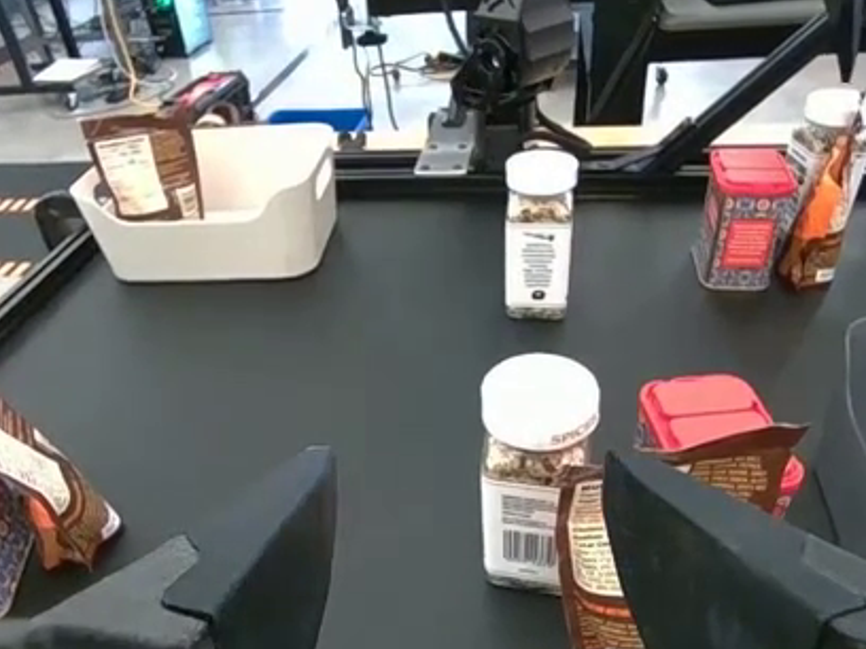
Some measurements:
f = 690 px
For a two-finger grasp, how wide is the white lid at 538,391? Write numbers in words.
four centimetres
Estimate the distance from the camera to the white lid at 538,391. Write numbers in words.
twenty-seven centimetres
